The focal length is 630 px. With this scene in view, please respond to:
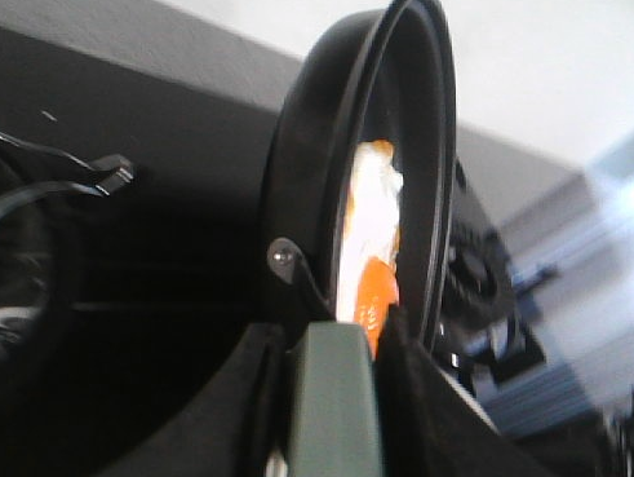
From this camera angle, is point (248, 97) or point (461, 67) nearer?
point (248, 97)

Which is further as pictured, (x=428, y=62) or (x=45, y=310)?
(x=45, y=310)

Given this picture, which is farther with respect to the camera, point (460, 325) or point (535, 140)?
point (535, 140)

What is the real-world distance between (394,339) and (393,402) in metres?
0.015

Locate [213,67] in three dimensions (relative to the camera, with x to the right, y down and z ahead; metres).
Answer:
(-0.089, -0.147, 0.549)

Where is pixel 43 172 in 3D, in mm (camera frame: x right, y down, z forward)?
(-137, -33, 323)

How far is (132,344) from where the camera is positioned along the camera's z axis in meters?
0.337

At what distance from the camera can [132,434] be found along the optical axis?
1.014 feet

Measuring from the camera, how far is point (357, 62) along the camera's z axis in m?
0.170

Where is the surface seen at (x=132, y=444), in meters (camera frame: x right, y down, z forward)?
(-0.087, 0.097, 0.307)

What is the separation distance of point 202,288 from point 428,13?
21.9 centimetres

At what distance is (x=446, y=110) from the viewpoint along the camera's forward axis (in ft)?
0.912

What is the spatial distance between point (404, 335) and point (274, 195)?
6.3 cm

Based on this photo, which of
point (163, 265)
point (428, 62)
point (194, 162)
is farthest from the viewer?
point (194, 162)

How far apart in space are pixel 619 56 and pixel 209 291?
728 millimetres

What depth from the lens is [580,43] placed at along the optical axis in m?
0.801

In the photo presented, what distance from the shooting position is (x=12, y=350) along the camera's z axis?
28.8cm

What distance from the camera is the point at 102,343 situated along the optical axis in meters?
0.327

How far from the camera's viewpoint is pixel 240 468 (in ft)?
0.241

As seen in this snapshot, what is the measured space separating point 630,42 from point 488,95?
20.3cm

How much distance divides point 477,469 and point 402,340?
0.130ft

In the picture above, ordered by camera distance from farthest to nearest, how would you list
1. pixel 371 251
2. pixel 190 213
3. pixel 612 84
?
pixel 612 84, pixel 190 213, pixel 371 251

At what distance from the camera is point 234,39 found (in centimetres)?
59.8
